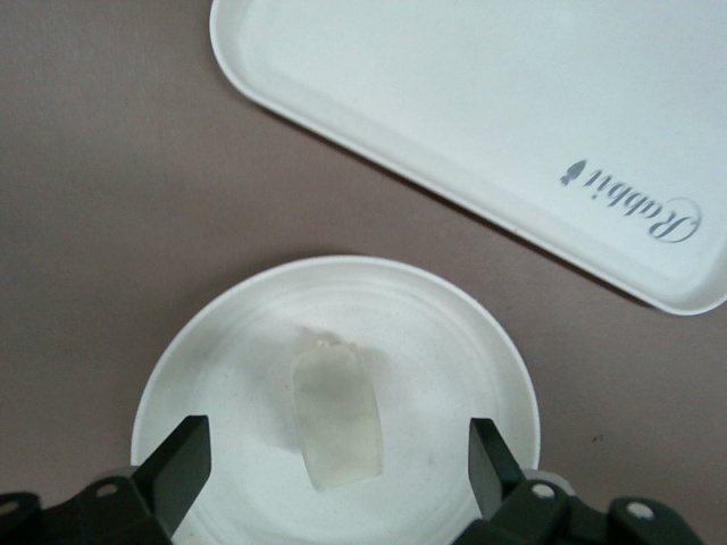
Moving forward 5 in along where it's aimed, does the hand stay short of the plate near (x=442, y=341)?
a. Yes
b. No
b. No
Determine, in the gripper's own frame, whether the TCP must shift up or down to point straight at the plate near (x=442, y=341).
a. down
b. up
b. up
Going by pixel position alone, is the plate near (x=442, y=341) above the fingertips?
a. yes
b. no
a. yes
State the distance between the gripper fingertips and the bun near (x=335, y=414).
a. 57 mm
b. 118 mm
a. 57 mm
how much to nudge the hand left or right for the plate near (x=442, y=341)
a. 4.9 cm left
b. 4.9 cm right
b. 4.9 cm right
